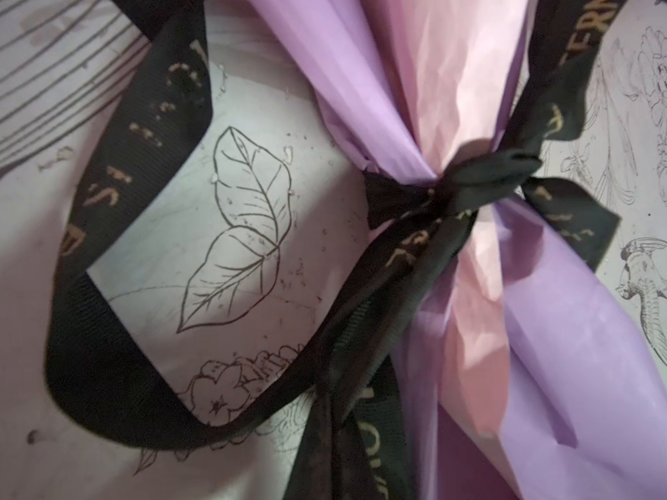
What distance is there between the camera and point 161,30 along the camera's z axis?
96 mm

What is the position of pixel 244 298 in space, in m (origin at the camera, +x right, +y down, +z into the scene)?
(-0.031, 0.015, 0.114)

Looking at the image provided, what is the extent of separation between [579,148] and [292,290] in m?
0.23

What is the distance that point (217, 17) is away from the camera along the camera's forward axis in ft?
0.37

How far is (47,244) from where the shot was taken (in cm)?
8.9

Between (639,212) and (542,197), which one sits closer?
(542,197)

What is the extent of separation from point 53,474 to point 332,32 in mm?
127

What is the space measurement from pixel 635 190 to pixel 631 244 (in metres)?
0.04

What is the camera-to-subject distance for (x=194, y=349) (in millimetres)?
106

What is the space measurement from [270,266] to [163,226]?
0.04 meters

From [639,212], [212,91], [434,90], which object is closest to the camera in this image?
[434,90]

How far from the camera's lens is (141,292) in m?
0.10

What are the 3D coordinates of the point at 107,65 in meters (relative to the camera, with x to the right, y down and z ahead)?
(-0.069, -0.053, 0.096)

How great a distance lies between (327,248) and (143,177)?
66 mm

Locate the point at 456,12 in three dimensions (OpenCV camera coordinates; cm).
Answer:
(2.9, -5.2, 7.5)

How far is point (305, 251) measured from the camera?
0.12 m

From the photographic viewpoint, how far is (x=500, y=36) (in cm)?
8.1

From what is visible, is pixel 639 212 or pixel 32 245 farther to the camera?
pixel 639 212

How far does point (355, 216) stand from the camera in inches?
5.38

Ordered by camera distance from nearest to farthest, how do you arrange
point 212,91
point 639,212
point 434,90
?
point 434,90 → point 212,91 → point 639,212

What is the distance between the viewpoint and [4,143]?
0.09m

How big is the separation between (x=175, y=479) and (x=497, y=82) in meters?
0.14
